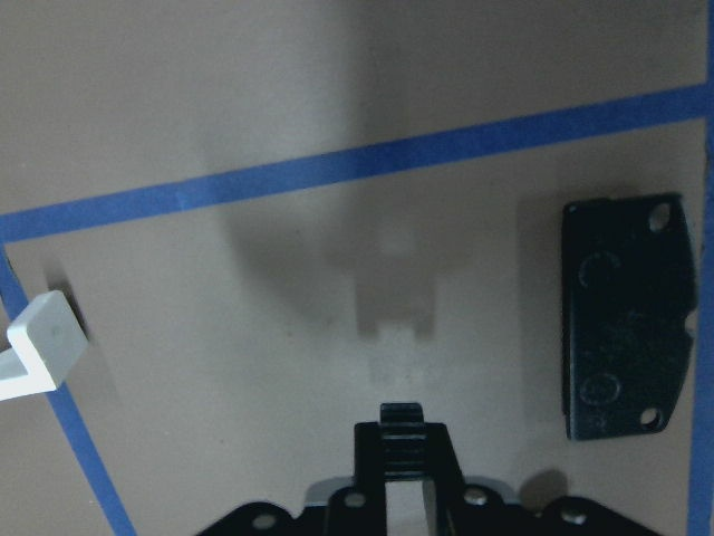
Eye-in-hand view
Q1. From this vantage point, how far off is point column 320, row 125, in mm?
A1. It's about 160mm away.

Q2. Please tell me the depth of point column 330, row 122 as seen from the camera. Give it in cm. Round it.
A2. Depth: 16cm.

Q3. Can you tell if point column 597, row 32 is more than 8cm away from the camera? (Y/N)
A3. Y

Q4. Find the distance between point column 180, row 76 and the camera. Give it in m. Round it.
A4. About 0.16m from the camera.

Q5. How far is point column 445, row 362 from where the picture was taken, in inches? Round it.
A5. 7in or so.

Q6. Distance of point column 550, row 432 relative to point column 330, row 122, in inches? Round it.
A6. Around 6in.

